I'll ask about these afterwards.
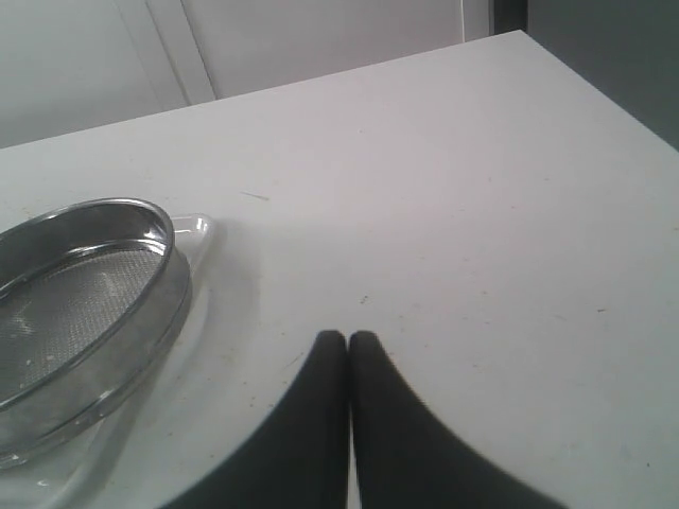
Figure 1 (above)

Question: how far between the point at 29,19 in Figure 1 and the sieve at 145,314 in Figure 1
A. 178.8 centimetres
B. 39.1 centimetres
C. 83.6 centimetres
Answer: C.

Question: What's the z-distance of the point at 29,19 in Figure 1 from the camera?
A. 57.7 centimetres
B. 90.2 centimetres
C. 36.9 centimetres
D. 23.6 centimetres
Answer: B.

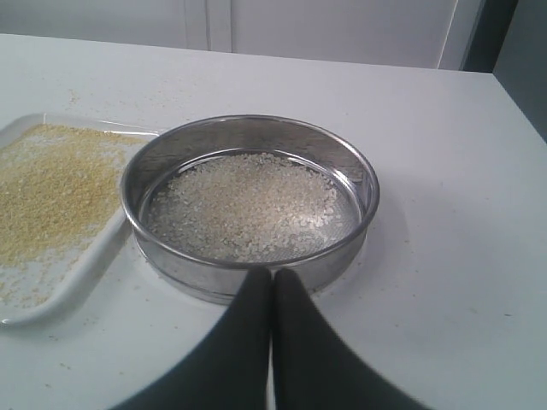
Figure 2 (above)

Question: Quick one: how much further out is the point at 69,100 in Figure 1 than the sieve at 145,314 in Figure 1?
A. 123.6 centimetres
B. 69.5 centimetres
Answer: B.

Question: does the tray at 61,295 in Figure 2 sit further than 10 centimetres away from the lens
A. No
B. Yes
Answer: B.

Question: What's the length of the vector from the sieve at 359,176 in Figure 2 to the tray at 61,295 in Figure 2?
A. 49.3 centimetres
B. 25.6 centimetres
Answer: B.

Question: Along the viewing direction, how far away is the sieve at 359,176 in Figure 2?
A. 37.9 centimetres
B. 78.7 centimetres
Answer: A.

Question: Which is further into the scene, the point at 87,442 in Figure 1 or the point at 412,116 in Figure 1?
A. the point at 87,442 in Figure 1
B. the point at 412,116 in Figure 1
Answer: B.

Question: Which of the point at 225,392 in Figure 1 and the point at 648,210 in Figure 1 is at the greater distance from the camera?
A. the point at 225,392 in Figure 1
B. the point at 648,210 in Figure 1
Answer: B.

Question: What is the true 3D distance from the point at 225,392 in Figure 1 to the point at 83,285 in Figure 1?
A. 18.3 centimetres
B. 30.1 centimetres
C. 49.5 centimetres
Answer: A.

